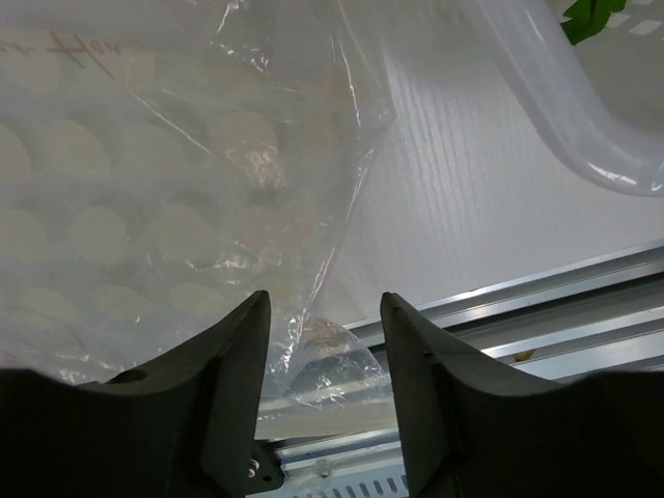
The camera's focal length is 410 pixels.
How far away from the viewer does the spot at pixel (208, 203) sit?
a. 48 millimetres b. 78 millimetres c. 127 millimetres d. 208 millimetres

d. 208 millimetres

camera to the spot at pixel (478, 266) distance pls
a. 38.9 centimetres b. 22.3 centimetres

b. 22.3 centimetres

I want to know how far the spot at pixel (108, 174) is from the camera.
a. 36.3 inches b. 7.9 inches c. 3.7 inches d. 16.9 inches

b. 7.9 inches

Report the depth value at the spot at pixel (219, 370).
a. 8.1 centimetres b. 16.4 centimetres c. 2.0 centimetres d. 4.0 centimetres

a. 8.1 centimetres

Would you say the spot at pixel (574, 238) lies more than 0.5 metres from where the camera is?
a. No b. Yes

a. No

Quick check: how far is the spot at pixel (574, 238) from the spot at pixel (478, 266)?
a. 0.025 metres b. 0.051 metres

b. 0.051 metres

